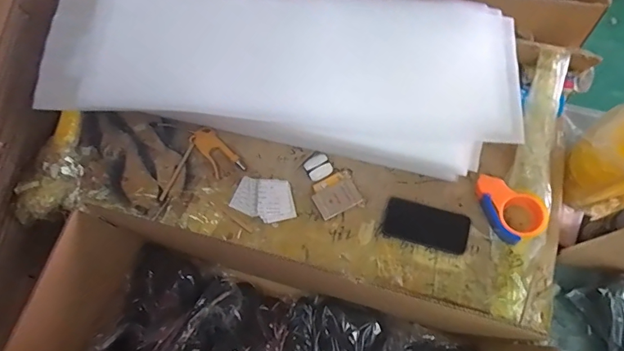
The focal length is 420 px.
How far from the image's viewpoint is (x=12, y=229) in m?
0.875

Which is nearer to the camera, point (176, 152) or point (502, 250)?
point (502, 250)

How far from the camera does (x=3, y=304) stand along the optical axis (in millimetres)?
860

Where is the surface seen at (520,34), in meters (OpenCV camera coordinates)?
(0.429, -0.290, 0.867)

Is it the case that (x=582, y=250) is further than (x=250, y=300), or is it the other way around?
(x=250, y=300)

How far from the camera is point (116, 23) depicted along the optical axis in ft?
2.669

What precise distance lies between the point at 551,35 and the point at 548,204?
34.8cm

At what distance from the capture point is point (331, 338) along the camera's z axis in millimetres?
880

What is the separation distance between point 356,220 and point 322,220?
68 millimetres

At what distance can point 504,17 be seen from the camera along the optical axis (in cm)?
81.6

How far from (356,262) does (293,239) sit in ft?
0.426

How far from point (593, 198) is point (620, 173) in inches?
5.81

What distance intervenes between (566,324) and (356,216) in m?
0.477

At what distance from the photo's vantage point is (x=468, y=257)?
81.2cm

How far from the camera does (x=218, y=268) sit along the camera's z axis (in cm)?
95.6

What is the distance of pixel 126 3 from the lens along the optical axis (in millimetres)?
823

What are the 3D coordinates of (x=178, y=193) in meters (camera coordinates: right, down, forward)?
(-0.276, 0.037, 0.866)

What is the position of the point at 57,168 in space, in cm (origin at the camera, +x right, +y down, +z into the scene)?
(-51.5, -1.3, 84.4)

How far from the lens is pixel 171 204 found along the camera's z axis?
85.6 cm

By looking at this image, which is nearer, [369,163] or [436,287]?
[436,287]

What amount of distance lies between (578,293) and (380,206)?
0.420m
